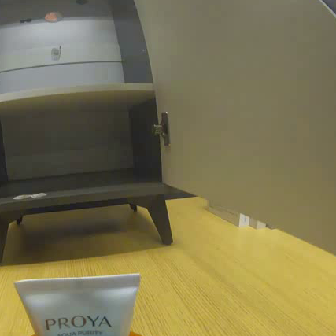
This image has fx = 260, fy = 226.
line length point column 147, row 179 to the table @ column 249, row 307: 11.9 inches
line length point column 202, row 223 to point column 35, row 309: 21.6 inches
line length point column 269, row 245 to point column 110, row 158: 17.1 inches
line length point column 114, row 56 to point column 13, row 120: 13.8 inches
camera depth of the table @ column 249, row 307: 10.2 inches
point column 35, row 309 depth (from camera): 3.2 inches
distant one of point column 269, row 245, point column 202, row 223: point column 202, row 223
